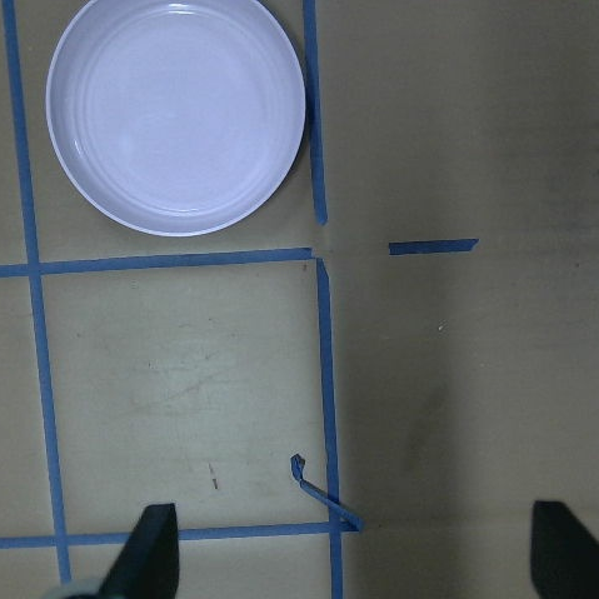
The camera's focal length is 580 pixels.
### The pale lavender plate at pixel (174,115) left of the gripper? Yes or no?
Yes.

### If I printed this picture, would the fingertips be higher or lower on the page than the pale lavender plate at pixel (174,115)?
The fingertips are lower in the picture.

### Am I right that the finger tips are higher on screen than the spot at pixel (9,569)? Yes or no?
Yes.

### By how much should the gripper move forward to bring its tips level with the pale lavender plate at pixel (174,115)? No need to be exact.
The pale lavender plate at pixel (174,115): 32 centimeters.

